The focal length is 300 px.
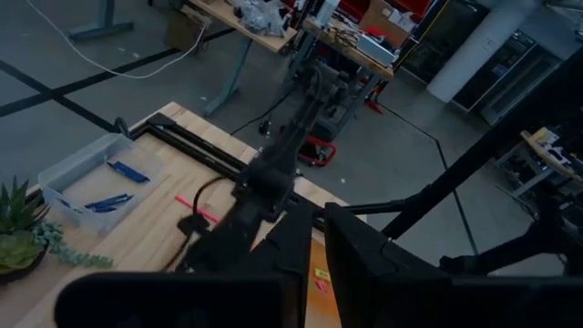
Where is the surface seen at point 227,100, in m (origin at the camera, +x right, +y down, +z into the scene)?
(-0.636, -0.635, 2.837)

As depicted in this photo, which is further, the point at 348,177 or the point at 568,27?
the point at 568,27

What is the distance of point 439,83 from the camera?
19.307 ft

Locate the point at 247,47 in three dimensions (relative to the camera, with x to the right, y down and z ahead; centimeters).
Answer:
(-37.9, -97.8, 242.2)

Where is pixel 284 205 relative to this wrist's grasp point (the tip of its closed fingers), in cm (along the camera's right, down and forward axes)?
(-2.4, 4.5, 37.5)

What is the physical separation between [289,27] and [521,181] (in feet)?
15.663

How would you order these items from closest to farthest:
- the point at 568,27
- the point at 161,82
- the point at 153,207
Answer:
the point at 153,207 < the point at 161,82 < the point at 568,27

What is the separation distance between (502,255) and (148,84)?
2608 millimetres

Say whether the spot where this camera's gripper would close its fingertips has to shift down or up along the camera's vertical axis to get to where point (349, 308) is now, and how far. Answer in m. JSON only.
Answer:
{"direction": "down", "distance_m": 0.018}

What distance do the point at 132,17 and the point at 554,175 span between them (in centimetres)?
609.1

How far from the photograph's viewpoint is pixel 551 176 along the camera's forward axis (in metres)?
4.476

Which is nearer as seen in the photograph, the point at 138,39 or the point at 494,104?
the point at 138,39

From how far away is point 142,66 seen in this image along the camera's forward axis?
8.463 feet

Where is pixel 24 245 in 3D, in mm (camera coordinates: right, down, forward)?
(-397, 116, 431)

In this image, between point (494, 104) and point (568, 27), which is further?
point (494, 104)

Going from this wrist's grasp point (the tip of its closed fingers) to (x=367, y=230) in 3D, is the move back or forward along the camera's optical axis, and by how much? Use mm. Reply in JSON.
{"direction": "back", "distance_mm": 29}

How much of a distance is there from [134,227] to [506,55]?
6.982 metres

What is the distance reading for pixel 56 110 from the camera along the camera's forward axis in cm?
182.4

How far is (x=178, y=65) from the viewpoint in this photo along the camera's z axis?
113.52 inches

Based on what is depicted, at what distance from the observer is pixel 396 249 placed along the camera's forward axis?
0.070 m

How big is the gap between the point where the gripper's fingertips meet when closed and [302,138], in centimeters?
39.9

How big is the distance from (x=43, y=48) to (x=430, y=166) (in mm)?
4267

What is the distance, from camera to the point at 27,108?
1.733 m

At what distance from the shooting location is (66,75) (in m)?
2.078

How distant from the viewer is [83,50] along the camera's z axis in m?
2.352

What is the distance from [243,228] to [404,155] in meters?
3.811

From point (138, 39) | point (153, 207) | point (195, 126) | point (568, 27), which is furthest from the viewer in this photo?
point (568, 27)
